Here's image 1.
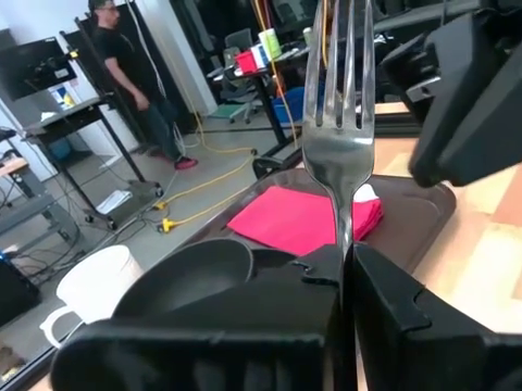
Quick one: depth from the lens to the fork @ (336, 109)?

Close to 10.5 centimetres.

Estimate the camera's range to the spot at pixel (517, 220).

Estimated at 36.2 centimetres.

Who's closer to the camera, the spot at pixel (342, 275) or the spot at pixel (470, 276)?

It looks like the spot at pixel (342, 275) is nearer.

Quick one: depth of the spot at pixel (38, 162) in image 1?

It's roughly 391.9 centimetres from the lens.

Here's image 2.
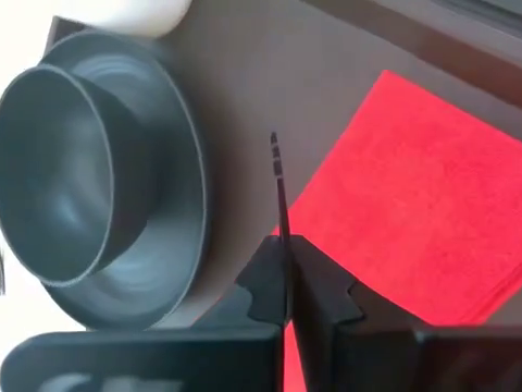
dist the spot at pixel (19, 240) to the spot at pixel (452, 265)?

29.8 centimetres or so.

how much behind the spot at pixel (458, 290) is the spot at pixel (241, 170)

The gap is 7.1 centimetres.

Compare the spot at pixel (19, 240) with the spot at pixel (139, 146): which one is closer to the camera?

the spot at pixel (139, 146)

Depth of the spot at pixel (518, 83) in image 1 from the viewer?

10.8 centimetres, roughly.

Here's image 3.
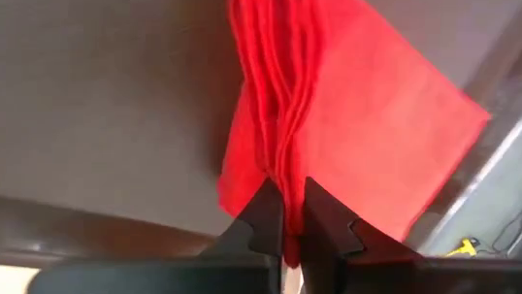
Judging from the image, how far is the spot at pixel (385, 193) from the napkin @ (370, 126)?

About 5.3 centimetres apart.

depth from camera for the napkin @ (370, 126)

Around 17.9 centimetres.

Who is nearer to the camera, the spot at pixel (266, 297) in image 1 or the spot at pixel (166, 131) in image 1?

The spot at pixel (266, 297) in image 1 is nearer.

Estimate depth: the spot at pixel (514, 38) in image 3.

I'd say 20.2 centimetres.

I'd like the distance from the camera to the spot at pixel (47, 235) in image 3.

I'd estimate 13.8 centimetres.

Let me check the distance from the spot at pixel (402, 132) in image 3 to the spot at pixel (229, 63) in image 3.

Best guess: 11.2 centimetres.

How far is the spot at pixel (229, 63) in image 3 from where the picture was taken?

Looks like 14.6 centimetres.

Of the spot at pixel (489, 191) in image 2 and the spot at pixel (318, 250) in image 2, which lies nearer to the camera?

The spot at pixel (318, 250) in image 2 is nearer the lens.

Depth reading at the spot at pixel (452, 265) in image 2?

17.7 centimetres from the camera.

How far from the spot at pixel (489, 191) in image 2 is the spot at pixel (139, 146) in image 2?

It's about 20.0 centimetres.

